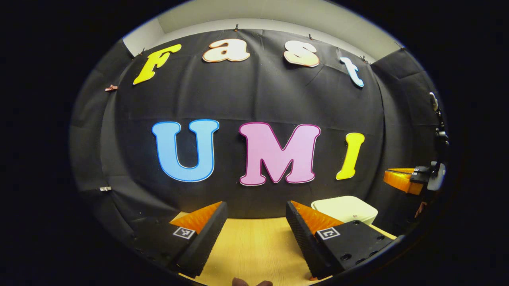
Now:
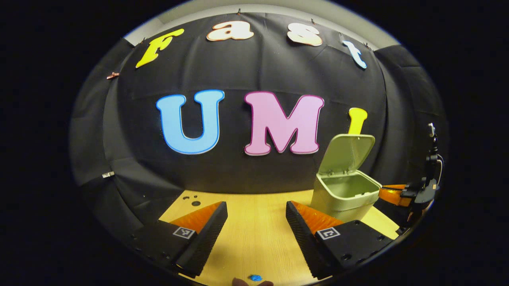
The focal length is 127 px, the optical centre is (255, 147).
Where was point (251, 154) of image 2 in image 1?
[246, 185]
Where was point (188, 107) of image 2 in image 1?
[183, 136]
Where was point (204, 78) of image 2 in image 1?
[200, 105]
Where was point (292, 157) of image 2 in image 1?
[288, 186]
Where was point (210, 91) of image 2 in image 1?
[204, 121]
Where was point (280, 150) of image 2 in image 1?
[276, 180]
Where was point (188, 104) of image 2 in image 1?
[183, 133]
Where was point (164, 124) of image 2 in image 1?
[160, 151]
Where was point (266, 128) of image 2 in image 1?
[261, 160]
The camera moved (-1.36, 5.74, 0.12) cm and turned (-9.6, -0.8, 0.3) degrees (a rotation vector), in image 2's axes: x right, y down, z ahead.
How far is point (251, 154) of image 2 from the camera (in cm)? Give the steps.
In image 1: (246, 185)
Lens distortion: too large to triangulate
Estimated depth ≈ 55.6 cm
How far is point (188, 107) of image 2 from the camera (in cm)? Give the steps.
In image 1: (183, 136)
Lens distortion: too large to triangulate
Estimated depth ≈ 45.7 cm
